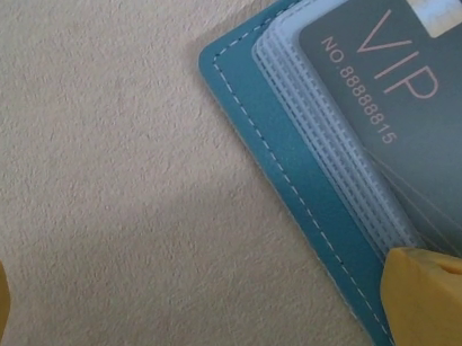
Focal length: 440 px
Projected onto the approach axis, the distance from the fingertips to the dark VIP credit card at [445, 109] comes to 12 mm.
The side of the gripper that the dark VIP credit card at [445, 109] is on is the right.
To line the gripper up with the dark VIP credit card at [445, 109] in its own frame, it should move 52 mm to the right and 33 mm up.
